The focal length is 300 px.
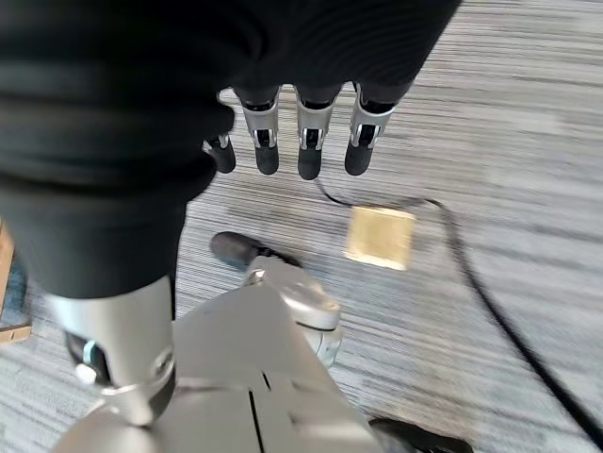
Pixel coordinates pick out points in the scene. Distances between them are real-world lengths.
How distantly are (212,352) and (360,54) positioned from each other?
130mm

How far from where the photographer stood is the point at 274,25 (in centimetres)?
5.9

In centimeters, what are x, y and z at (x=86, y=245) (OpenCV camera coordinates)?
(-3.4, 0.1, 5.0)

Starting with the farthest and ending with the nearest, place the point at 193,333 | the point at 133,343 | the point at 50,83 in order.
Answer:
the point at 193,333 > the point at 133,343 > the point at 50,83

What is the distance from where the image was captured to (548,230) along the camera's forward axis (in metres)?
0.509

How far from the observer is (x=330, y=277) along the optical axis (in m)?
0.572

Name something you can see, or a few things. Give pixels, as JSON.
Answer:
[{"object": "tan square", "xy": [379, 239]}]

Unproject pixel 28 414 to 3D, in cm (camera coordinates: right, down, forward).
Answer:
(-60.2, 40.5, 68.6)

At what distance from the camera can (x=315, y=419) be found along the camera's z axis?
11.2cm

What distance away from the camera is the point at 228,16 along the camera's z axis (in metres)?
0.050

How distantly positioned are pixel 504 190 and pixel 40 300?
1.000 metres

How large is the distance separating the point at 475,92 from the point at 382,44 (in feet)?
1.979

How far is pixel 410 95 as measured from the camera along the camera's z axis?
0.558 m

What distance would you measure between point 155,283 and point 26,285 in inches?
34.62

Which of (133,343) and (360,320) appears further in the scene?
(360,320)

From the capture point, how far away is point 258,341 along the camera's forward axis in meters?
0.161

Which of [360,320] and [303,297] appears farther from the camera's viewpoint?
[360,320]

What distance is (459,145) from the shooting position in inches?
21.19
